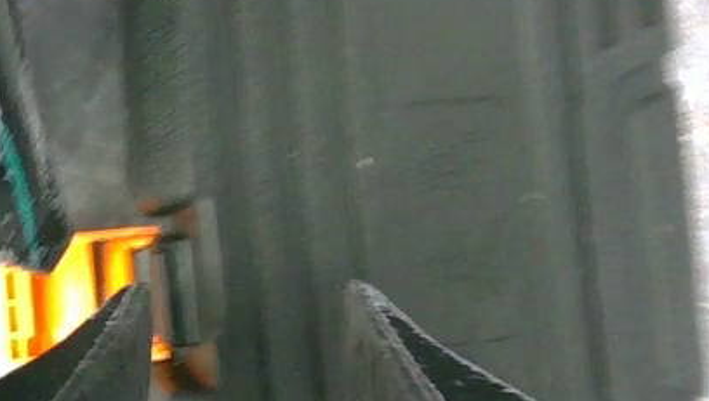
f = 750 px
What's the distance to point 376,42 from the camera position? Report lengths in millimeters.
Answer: 178 mm
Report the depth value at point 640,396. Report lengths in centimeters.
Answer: 20.0 cm
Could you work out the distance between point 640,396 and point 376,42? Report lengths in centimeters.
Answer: 11.2 cm
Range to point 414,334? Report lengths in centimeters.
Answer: 11.5 cm
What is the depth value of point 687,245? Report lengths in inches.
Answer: 8.3 in
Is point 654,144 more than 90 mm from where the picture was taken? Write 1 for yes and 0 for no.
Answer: 1
